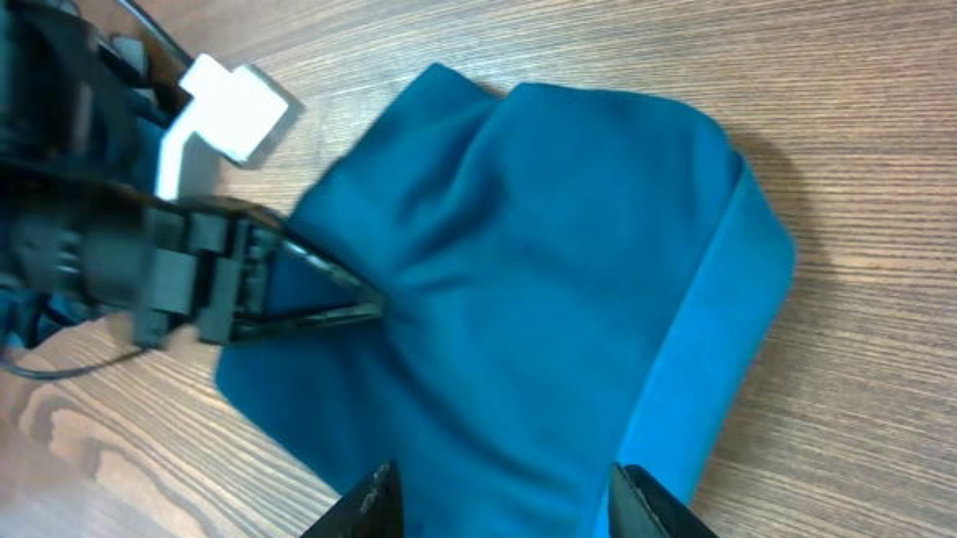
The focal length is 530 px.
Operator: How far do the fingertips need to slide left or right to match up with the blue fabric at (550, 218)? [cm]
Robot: right by 1.5 cm
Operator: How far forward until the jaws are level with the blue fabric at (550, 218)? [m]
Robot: approximately 0.184 m
